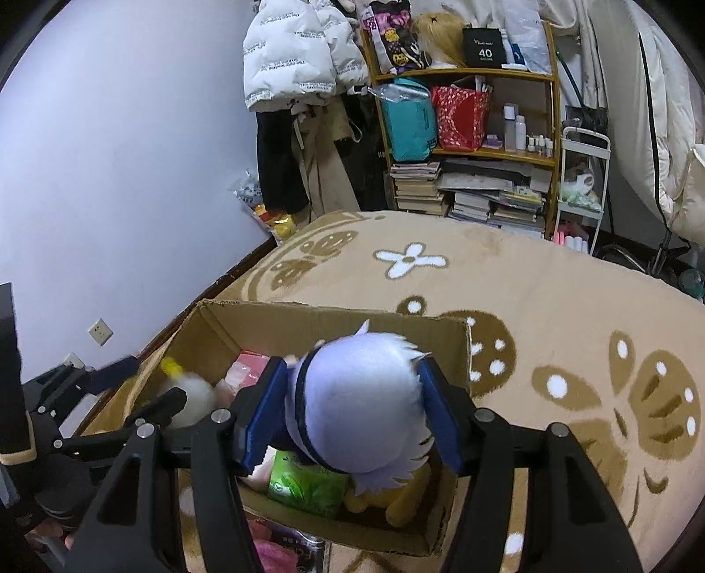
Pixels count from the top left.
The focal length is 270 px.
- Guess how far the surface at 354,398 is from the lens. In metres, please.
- 0.095 m
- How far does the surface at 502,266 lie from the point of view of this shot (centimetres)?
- 35.3 cm
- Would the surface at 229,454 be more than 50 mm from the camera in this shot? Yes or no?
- Yes
